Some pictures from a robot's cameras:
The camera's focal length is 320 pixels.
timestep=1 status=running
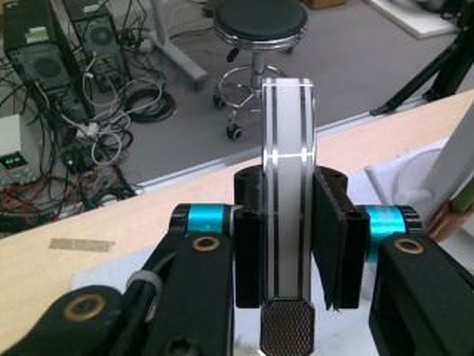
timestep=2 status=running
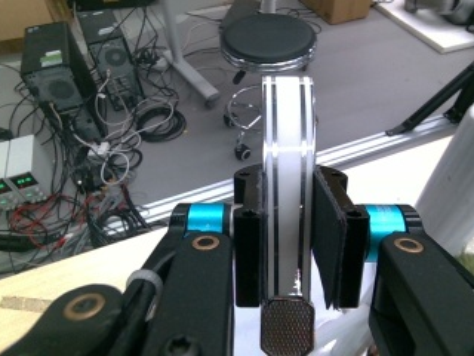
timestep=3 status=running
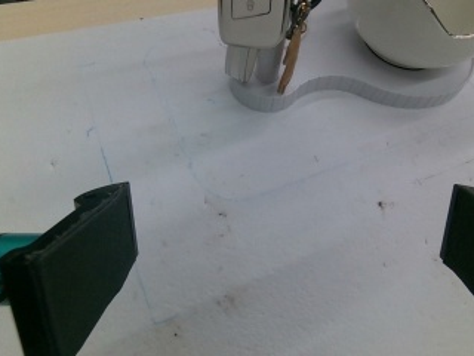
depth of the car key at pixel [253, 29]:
8 in
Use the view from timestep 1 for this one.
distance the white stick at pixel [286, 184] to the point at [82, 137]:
54 in
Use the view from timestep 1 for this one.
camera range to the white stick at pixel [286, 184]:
4 in
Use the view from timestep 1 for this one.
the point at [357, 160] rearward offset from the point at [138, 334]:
14 in
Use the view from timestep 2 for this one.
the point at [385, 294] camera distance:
3 in
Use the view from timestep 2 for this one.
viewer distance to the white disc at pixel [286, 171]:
4 in
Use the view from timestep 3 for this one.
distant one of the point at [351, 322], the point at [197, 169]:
the point at [197, 169]
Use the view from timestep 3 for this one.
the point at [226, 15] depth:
7 in
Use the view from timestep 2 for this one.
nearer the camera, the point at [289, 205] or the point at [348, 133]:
the point at [289, 205]
